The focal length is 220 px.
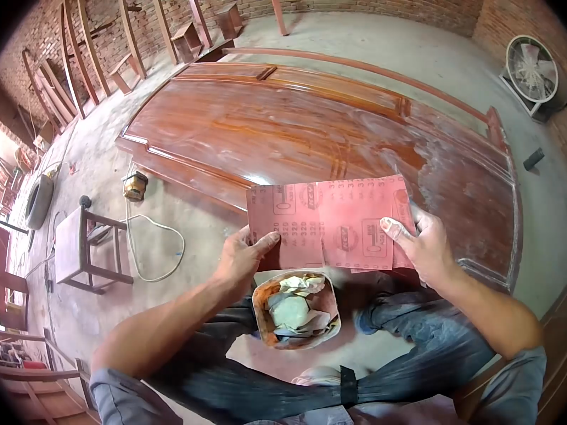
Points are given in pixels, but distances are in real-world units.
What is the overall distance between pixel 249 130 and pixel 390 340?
833 millimetres

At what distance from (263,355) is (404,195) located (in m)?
0.662

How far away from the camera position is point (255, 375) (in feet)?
1.020

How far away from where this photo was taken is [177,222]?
836 mm

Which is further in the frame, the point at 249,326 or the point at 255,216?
the point at 249,326

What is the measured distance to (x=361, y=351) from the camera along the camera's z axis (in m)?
0.578

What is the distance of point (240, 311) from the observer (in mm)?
540

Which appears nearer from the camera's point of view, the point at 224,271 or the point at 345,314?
the point at 224,271

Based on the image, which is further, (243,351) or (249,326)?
(243,351)

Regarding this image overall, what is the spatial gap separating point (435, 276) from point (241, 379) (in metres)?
0.339

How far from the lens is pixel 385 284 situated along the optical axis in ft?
1.959

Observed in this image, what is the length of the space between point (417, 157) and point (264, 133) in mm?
481

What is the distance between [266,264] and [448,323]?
35.5 cm

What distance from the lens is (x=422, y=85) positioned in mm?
803

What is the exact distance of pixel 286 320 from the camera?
584mm

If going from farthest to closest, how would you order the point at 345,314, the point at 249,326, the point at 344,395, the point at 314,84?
1. the point at 314,84
2. the point at 345,314
3. the point at 249,326
4. the point at 344,395

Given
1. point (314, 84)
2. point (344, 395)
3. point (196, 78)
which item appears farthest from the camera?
point (196, 78)

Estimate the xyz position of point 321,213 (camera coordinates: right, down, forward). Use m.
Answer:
(0.059, 0.002, 0.341)

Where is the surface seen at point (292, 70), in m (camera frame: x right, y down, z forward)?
(0.033, -0.615, 0.799)

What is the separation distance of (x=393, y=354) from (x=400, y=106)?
0.893 m

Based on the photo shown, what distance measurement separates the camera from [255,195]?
0.357m

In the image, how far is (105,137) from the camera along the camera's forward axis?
44.59 inches

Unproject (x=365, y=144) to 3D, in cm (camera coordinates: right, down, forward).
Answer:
(23.9, -20.0, 58.5)
